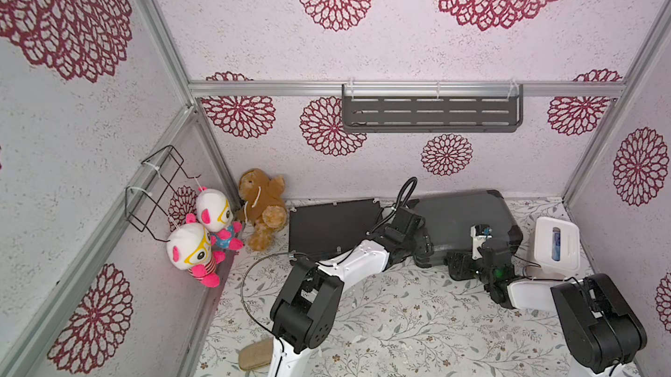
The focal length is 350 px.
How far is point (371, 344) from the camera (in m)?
0.91
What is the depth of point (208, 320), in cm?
97.1
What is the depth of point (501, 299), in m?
0.76
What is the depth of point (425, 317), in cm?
96.2
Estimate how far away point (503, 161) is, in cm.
117.1
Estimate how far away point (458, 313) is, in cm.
96.5
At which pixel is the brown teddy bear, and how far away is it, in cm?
(262, 195), 111.8 cm
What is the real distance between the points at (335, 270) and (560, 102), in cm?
84.1
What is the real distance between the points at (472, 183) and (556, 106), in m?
0.35
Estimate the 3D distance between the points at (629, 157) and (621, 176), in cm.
6.0
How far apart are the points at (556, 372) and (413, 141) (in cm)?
76.2
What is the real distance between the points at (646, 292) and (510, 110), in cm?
60.4
